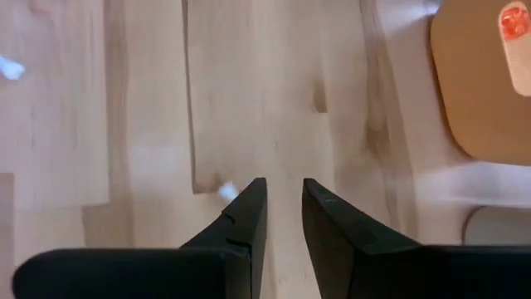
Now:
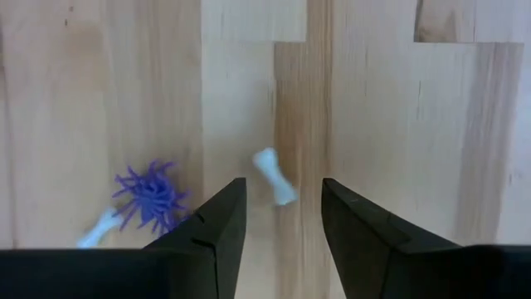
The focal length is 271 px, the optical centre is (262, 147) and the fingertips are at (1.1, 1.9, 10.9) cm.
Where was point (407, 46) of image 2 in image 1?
[189, 198]
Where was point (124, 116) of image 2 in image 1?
out of view
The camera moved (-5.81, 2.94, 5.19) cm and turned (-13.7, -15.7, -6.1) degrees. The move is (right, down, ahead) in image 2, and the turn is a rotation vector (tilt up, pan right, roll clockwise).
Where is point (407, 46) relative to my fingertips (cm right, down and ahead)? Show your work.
Match in image 1: (189, 198)
Lens distortion: small
With the camera's turn undone = (189, 198) rotated by (13.7, 15.7, 6.1) degrees = (264, 128)
Disparity in x = 264 - 407 = -143 px
Pixels from centre = 264 - 262 = 2 px
Depth = (focal length * move right - pixels from centre * move ahead) / disparity = (271 * (-5.81) - 2 * 5.19) / (-143) = (-1574.51 - 10.38) / (-143) = -1584.89 / (-143) = 11.1 cm
Right of the camera = (x - centre x) * depth / focal length = (407 - 262) * 11.1 / 271 = 5.9 cm
Down from the camera = (y - centre y) * depth / focal length = (46 - 147) * 11.1 / 271 = -4.1 cm
From the fingertips = (right, down, depth) - fingertips = (5.9, -4.1, 11.1) - (1.1, 1.9, 10.9) = (4.8, -6.0, 0.2) cm
If I closed now, would that point be between the fingertips? no
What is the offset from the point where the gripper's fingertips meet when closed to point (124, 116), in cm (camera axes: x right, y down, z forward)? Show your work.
Match in image 1: out of view, so can't triangulate
Depth: about 11.8 cm
Right of the camera = (x - centre x) * depth / focal length = (124 - 262) * 11.8 / 271 = -6.0 cm
Down from the camera = (y - centre y) * depth / focal length = (116 - 147) * 11.8 / 271 = -1.3 cm
From the fingertips = (right, down, depth) - fingertips = (-6.0, -1.3, 11.8) - (1.1, 1.9, 10.9) = (-7.1, -3.2, 0.9) cm
If I closed now, would that point be between the fingertips? no
